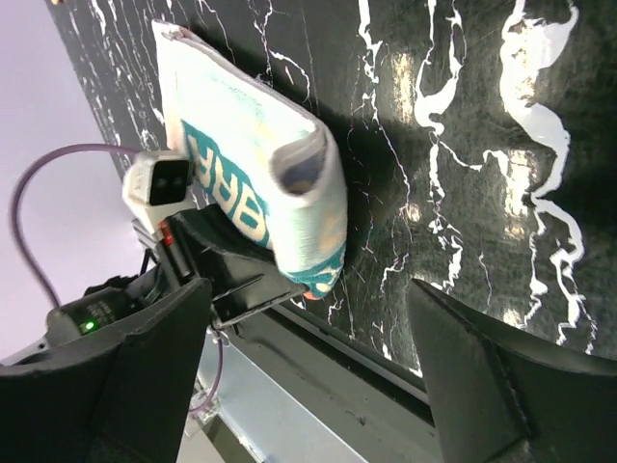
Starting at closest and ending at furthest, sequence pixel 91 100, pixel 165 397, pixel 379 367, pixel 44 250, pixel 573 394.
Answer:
pixel 573 394, pixel 165 397, pixel 379 367, pixel 91 100, pixel 44 250

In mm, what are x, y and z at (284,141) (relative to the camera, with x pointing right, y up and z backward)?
(-16, 56, -223)

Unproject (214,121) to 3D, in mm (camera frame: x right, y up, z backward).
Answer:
(-73, 85, -280)

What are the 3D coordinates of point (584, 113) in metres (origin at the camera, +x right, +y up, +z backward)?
(0.092, 0.041, -0.126)

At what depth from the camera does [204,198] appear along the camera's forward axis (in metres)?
0.417

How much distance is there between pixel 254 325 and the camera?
1.533ft

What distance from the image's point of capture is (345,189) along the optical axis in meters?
0.225

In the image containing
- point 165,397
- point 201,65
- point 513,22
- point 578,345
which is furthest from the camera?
point 201,65

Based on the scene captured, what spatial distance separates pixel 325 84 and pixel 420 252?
108 millimetres

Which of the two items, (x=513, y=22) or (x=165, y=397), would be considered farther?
(x=513, y=22)

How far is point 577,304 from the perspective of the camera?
0.155 meters

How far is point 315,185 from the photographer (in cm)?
20.4

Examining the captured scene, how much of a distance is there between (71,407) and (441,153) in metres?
0.164

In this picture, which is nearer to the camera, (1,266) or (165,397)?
(165,397)

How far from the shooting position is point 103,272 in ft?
2.522

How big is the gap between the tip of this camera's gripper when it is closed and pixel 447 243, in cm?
8.5

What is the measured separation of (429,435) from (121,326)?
0.849 ft

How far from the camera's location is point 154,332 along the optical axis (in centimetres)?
9.3

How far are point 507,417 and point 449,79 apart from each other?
0.132 meters

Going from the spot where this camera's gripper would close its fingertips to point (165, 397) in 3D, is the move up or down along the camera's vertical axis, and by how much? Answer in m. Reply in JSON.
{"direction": "down", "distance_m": 0.024}

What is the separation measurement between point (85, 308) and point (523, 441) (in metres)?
0.326

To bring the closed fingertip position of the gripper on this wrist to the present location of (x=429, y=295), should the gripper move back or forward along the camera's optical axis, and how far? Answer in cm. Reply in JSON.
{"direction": "back", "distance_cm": 3.0}

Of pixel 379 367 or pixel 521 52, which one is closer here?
pixel 521 52

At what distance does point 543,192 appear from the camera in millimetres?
147

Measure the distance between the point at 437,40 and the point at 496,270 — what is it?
0.106 meters

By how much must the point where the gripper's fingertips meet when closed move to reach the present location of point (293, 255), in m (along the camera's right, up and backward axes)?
(-0.010, 0.008, -0.080)

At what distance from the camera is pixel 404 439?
12.03 inches
